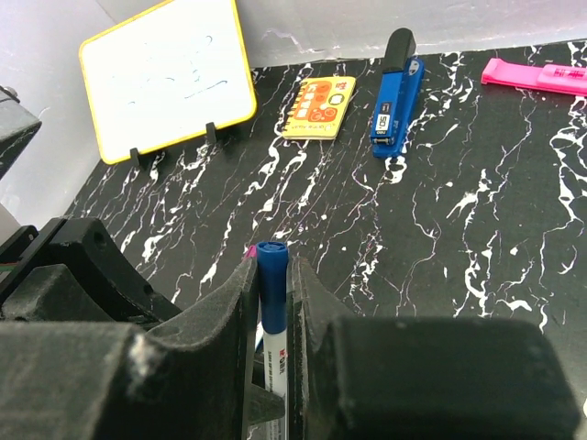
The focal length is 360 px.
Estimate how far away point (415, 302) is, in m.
0.324
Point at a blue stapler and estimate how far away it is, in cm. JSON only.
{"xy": [396, 92], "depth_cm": 39.5}
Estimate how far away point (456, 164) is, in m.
0.373
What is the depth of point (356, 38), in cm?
51.5
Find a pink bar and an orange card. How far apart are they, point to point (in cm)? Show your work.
Pink bar: at (537, 75), depth ≈ 37.3 cm
Orange card: at (318, 108), depth ≈ 48.3 cm
Offset across the image ≈ 22.1 cm
Depth offset = 48.3 - 37.3 = 11.0 cm
Distance = √(offset across the image² + depth offset²) = √(22.1² + 11.0²) = 24.7 cm
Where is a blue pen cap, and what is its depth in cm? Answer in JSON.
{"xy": [272, 275], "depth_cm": 13.6}
